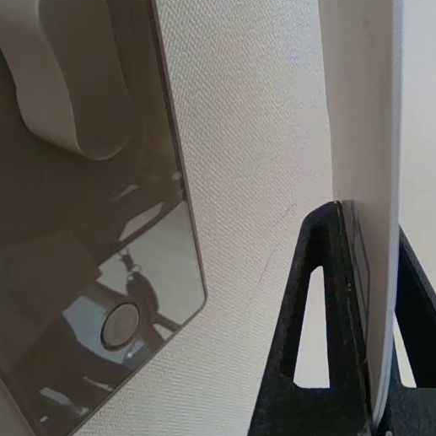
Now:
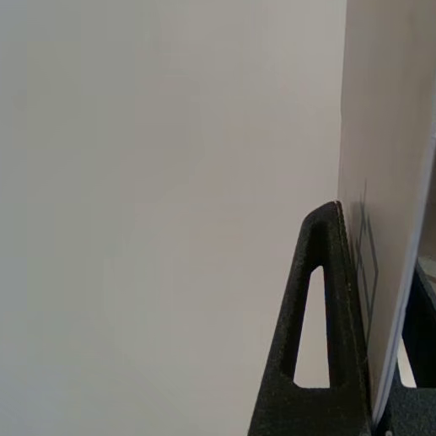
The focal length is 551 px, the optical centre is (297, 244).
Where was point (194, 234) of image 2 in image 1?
[410, 230]
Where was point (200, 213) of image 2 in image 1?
[417, 212]
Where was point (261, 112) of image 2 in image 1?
out of view
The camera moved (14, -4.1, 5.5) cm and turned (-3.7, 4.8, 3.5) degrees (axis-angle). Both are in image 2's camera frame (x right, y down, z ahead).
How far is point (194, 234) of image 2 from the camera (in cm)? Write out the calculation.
In image 1: (410, 230)
Lens distortion: small
With the camera's turn undone = (410, 230) rotated by (3.7, -4.8, -3.5) degrees = (361, 189)
Parallax in x = 361 - 194 = 167 px
Pixels from centre = 361 - 297 = 64 px
Depth = (focal length × move right - pixels from centre × move ahead) / parallax = (551 × 14 - 64 × 5.5) / 167 = (7714 - 352) / 167 = 7362 / 167 = 44.1 cm
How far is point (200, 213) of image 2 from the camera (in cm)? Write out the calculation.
In image 1: (417, 212)
Lens distortion: small
With the camera's turn undone = (417, 212) rotated by (3.7, -4.8, -3.5) degrees = (367, 171)
Parallax in x = 367 - 200 = 167 px
Pixels from centre = 367 - 297 = 70 px
Depth = (focal length × move right - pixels from centre × move ahead) / parallax = (551 × 14 - 70 × 5.5) / 167 = (7714 - 385) / 167 = 7329 / 167 = 43.9 cm
